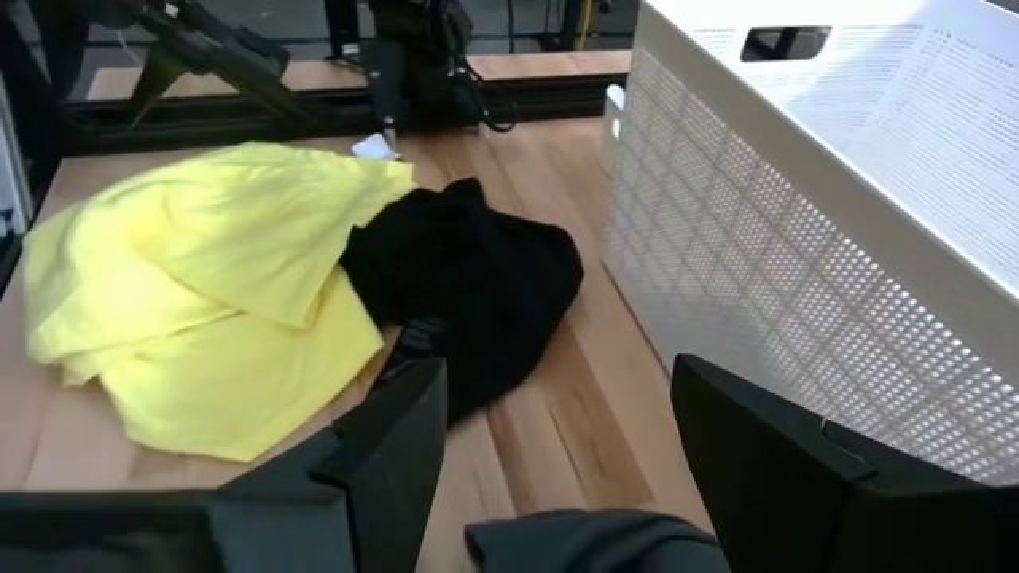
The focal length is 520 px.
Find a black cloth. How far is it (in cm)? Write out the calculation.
Pixel: (457, 268)
Edge pixels: (351, 237), (544, 348)
Size in the image = √((544 - 351)² + (348 - 237)²) = 223 px
True size ≈ 16.6 cm
Depth = focal length × true size / size in the image = 520 × 16.6 / 223 = 38.7 cm
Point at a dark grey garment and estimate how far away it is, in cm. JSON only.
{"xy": [642, 541], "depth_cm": 25.9}
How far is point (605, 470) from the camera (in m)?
0.334
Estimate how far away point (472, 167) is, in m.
0.550
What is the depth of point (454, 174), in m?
0.540
